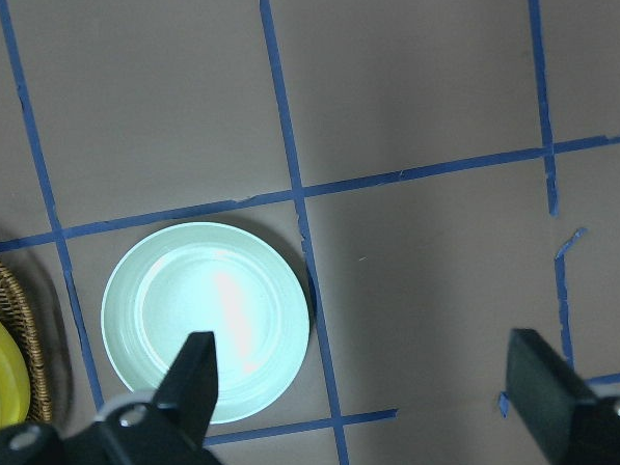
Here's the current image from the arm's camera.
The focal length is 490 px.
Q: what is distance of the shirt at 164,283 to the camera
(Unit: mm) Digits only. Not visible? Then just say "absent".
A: absent
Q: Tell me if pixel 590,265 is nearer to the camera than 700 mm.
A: yep
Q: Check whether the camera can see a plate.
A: yep
